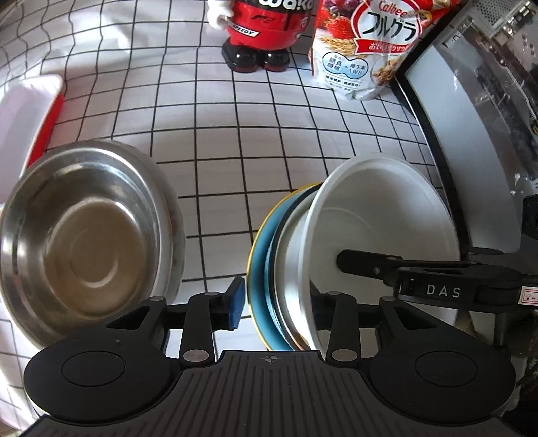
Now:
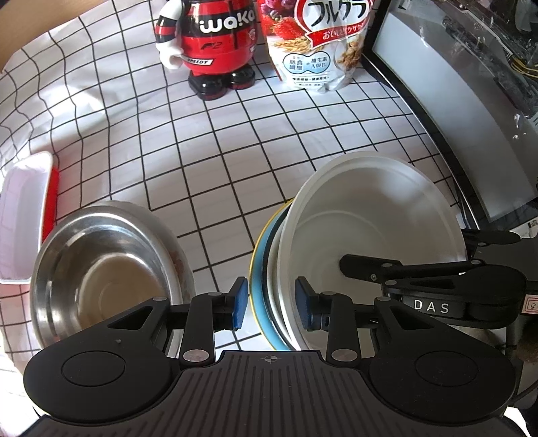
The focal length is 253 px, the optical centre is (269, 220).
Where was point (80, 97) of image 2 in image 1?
[110, 31]
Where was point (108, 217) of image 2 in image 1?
[109, 156]
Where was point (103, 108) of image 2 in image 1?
[129, 48]
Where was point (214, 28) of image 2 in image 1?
[273, 2]
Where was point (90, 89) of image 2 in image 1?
[123, 25]
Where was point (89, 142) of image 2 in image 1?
[104, 78]
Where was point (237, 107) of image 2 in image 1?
[264, 87]
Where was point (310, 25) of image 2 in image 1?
[361, 32]
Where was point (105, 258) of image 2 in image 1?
[90, 201]
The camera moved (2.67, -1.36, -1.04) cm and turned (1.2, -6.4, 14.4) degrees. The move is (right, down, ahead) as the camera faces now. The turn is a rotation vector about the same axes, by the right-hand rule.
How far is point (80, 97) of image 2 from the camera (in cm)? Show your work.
In image 1: (110, 31)
Lens distortion: too large to triangulate
Estimated depth ≈ 24.0 cm
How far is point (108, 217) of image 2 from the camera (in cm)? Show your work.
In image 1: (109, 156)
Lens distortion: too large to triangulate
Estimated depth ≈ 18.8 cm
